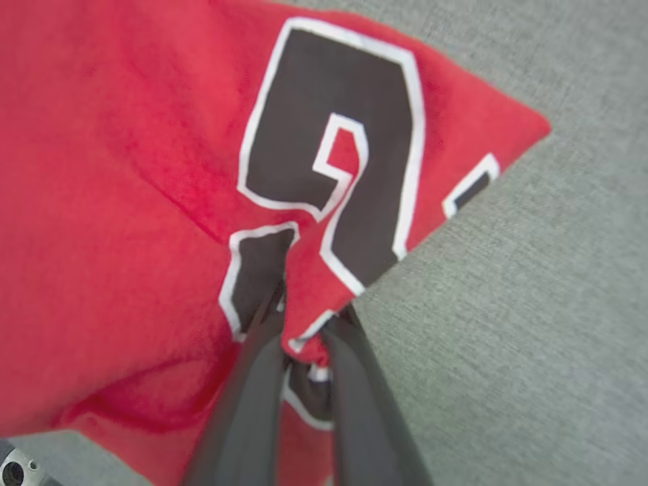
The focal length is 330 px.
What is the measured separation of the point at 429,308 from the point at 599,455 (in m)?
0.068

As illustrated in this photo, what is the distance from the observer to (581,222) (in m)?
0.105

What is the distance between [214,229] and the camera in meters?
0.104

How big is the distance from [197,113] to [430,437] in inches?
4.89

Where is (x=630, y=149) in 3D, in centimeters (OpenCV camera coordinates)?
(9.4, -2.9, 10.7)

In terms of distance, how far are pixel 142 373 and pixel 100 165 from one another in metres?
0.070

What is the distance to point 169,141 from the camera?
0.339 ft

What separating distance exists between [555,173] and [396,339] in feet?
0.228

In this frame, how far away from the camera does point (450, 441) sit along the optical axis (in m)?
0.105

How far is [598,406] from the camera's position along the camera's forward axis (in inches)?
4.11

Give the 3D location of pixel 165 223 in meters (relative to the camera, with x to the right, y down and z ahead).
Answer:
(-0.051, -0.006, 0.104)

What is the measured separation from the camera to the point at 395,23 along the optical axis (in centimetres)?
10.8

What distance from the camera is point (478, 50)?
10.7cm

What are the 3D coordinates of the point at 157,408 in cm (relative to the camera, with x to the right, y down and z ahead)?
(-5.4, 5.4, 10.3)

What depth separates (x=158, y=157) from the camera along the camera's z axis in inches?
4.10

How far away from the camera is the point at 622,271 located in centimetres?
10.5

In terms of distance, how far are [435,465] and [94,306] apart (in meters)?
0.117

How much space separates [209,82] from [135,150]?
0.110 ft
